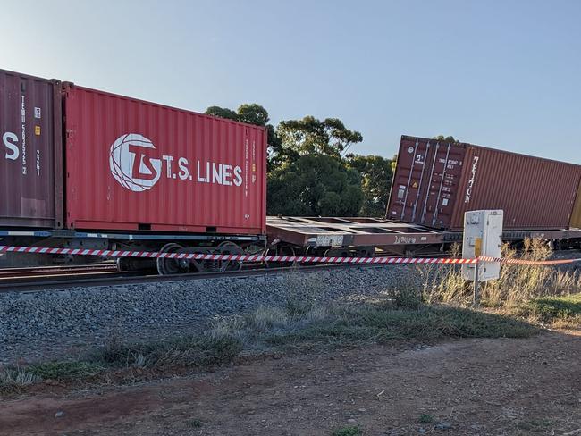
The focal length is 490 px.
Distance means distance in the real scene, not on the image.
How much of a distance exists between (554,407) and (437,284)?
6.43 m

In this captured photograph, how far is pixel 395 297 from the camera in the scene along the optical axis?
757cm

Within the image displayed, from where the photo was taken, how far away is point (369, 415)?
360cm

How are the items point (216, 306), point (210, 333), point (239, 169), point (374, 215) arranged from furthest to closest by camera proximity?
point (374, 215) → point (239, 169) → point (216, 306) → point (210, 333)

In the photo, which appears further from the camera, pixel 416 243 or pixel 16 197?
pixel 416 243

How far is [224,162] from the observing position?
1206 cm

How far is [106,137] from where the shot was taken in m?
9.94

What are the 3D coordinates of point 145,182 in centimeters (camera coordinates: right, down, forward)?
(-312, -76, 1055)

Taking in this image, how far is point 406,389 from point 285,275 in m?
6.35

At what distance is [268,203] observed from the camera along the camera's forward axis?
2883cm

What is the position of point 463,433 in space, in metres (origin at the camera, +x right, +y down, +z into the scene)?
(1.15, 1.43, 3.27)

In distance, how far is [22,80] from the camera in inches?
346

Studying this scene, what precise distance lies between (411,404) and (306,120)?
30.9 m

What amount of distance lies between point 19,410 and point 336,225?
11447mm

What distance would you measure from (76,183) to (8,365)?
5374 millimetres

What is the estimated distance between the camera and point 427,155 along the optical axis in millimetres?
16781

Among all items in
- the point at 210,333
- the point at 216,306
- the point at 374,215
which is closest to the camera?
the point at 210,333

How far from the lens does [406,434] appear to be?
10.7ft

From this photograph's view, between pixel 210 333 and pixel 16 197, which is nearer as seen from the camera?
pixel 210 333

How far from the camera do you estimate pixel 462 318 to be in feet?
21.7

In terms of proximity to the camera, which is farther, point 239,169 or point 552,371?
point 239,169

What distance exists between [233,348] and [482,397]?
2.44 meters

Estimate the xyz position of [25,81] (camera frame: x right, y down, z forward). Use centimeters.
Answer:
(-476, -245, 883)
